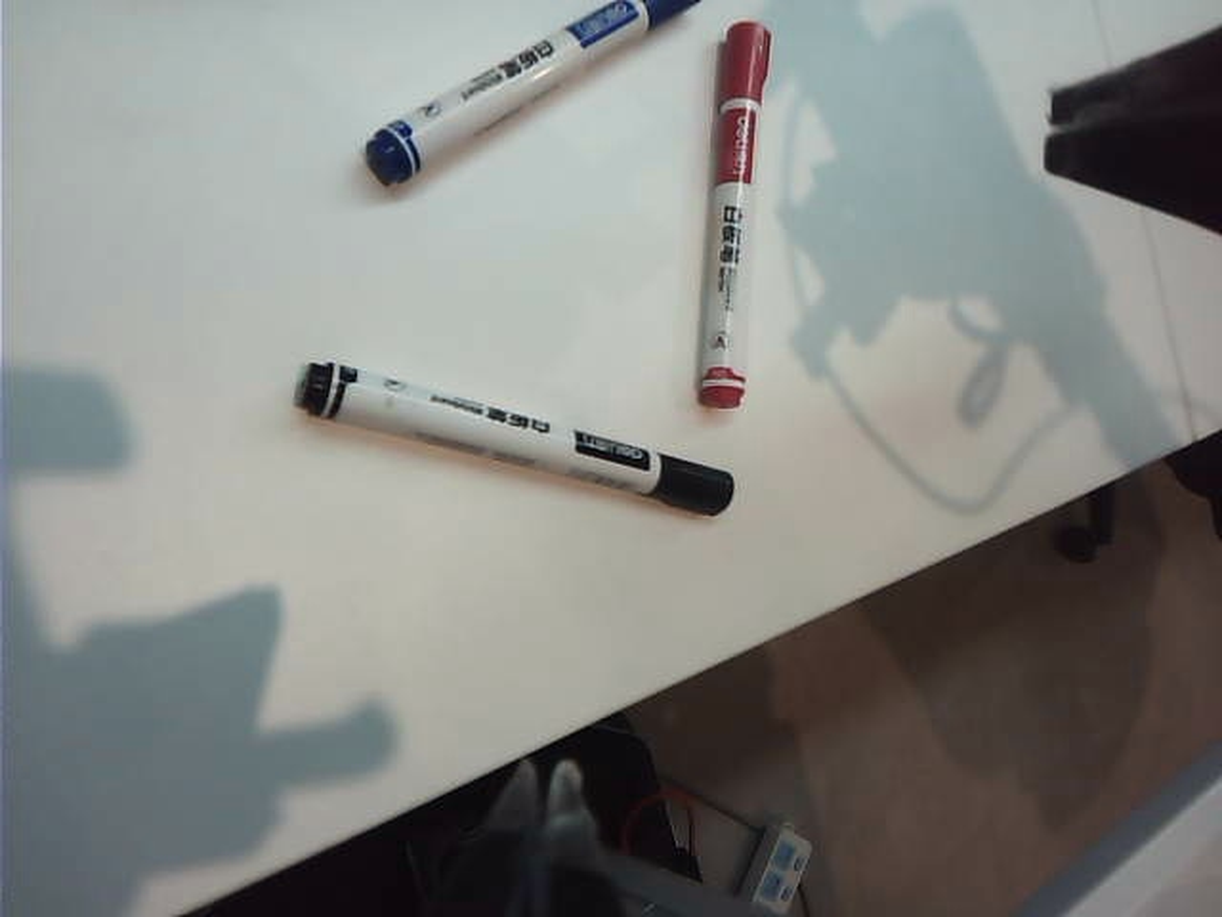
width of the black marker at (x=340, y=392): 1.5 cm.
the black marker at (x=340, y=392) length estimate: 14.6 cm.
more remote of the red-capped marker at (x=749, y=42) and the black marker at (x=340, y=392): The red-capped marker.
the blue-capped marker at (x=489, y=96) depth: 27.1 cm.
